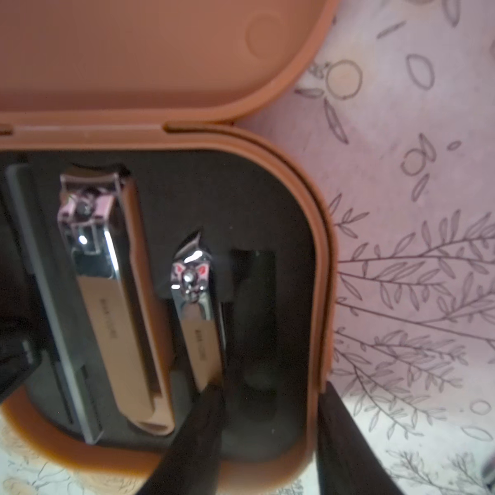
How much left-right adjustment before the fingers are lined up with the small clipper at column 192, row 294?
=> 21 millimetres to the left
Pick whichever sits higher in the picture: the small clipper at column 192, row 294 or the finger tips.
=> The small clipper at column 192, row 294
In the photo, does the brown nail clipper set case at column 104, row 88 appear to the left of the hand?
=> Yes
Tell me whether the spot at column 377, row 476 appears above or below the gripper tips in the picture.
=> Below
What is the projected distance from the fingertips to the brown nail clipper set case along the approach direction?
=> ~16 millimetres
